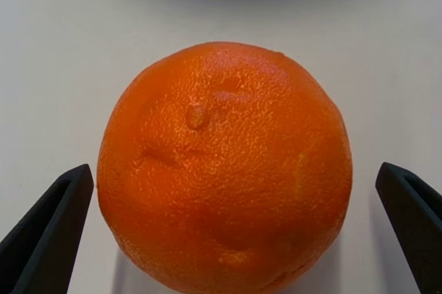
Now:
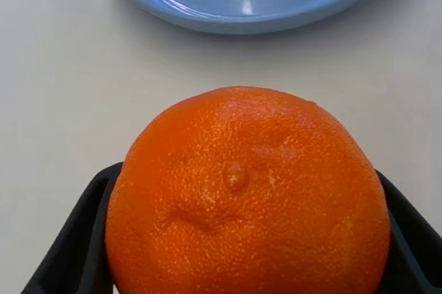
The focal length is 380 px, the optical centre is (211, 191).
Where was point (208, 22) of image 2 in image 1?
out of view
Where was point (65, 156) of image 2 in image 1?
[27, 117]
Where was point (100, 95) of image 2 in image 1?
[66, 47]
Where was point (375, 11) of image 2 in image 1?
out of view
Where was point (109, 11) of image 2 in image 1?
out of view
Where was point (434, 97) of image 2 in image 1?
out of view
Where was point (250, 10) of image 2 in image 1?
out of view
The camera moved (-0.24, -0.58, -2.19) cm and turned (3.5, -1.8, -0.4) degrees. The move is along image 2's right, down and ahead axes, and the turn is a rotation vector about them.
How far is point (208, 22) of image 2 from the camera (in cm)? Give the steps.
Same point in image 1: out of view, so can't triangulate
Depth by eye: about 19.9 cm
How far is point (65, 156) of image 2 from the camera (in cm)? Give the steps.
Same point in image 1: (27, 117)
Lens distortion: small
With the camera's turn undone = (27, 117) rotated by (-3.5, 1.8, 0.4) degrees = (44, 141)
Parallax in x = 44 - 65 = -21 px
Pixels from centre = 44 - 211 = -167 px
Depth = (focal length * move right - pixels from centre * move ahead) / parallax = (380 * (-0.24) - (-167) * (-2.19)) / (-21) = (-91.2 - 365.73) / (-21) = -456.93 / (-21) = 21.8 cm
